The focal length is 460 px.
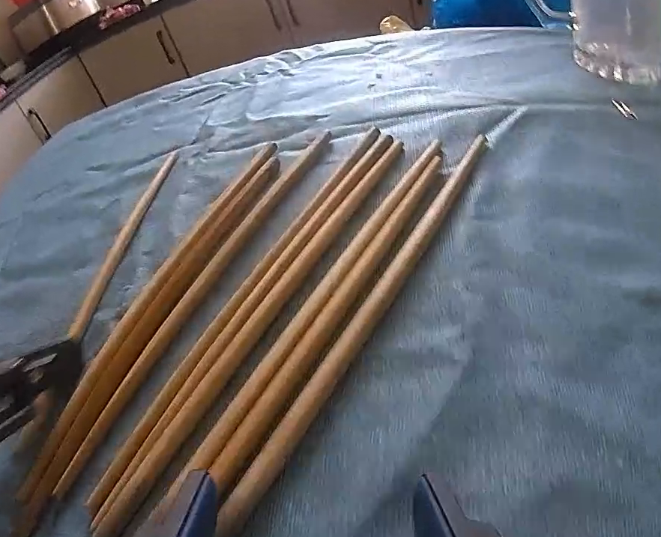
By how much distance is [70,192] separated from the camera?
34.3 centimetres

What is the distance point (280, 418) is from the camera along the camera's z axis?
0.480 ft

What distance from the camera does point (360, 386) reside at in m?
0.15

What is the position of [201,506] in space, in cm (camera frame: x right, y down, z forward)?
(-2.9, 5.2, 9.0)

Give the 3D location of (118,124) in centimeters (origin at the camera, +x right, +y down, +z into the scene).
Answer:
(-22.1, -16.4, 44.1)

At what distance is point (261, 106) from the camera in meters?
0.35

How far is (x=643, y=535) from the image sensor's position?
9.0 centimetres

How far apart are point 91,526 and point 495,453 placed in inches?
5.49

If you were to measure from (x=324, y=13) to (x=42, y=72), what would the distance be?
890 millimetres

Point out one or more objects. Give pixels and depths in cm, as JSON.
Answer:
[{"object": "clamped chopstick", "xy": [118, 252], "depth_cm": 24.6}]

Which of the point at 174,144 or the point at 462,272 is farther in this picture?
the point at 174,144

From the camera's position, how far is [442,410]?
0.14m

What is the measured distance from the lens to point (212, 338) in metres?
0.17

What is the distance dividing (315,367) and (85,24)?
1715 mm

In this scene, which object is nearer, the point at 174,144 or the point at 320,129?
the point at 320,129

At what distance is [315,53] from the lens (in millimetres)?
427

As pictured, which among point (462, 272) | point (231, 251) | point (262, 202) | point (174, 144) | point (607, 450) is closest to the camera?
point (607, 450)

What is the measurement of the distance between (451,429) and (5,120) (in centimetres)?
140.5
